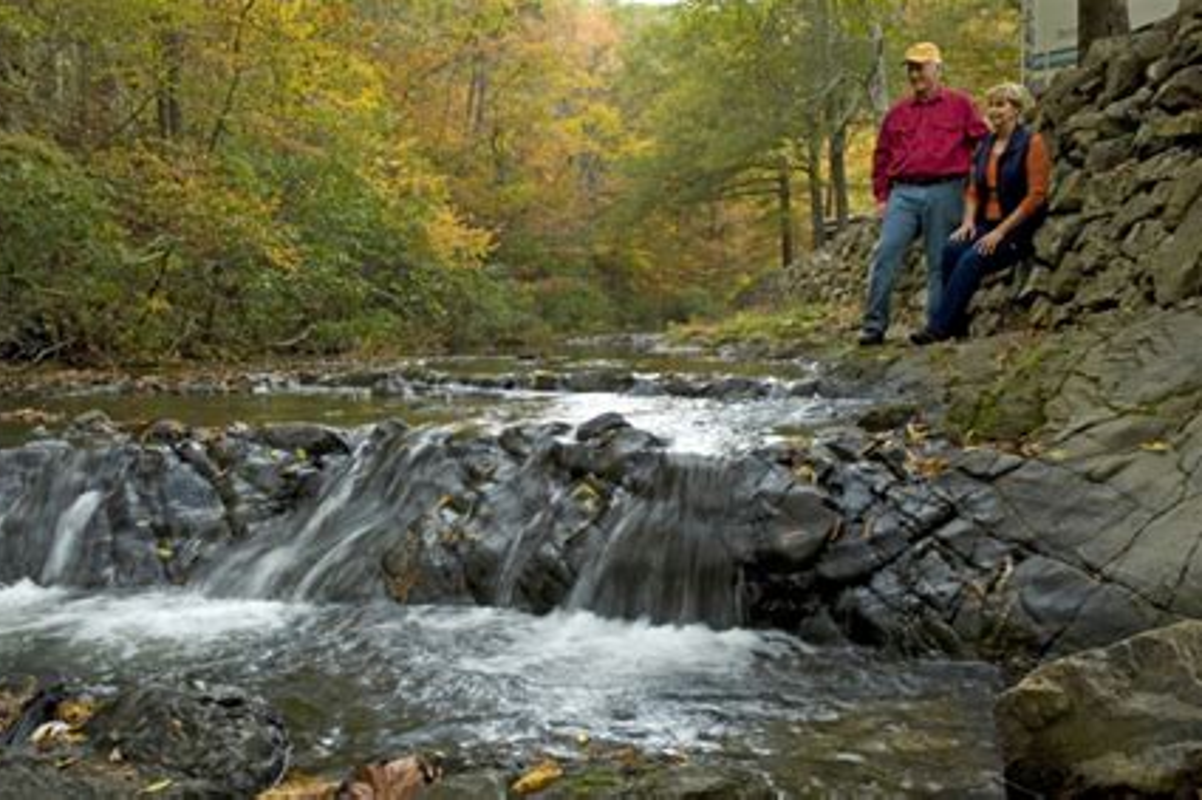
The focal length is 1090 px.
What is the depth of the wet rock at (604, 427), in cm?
592.8
